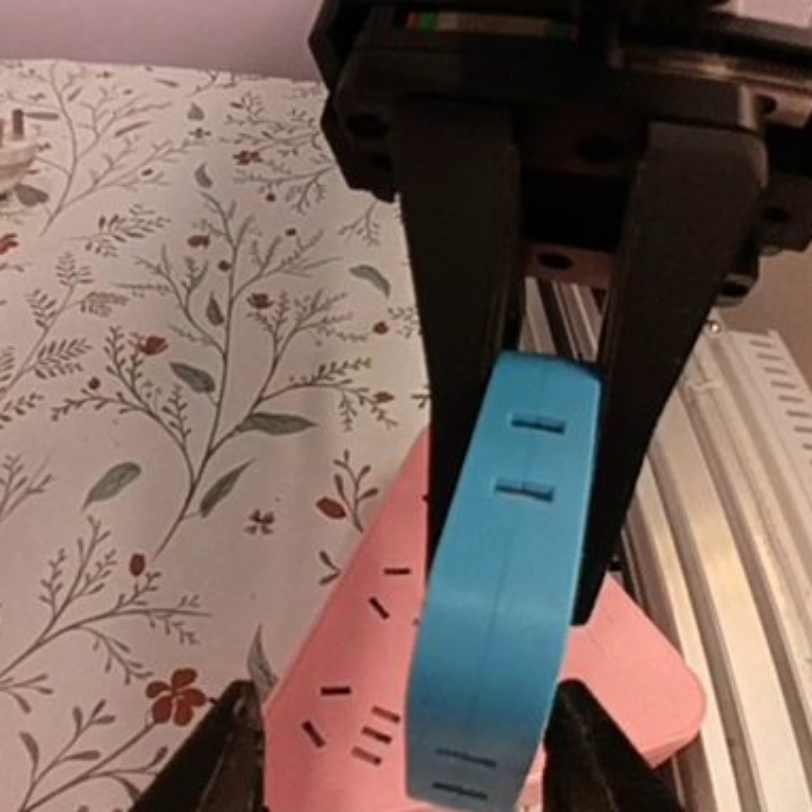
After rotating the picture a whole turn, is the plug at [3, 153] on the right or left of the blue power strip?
left
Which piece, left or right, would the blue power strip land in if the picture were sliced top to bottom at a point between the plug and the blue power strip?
right
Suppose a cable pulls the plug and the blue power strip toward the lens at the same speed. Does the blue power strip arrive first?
yes
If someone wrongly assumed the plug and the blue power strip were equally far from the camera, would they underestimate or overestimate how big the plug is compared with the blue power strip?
underestimate
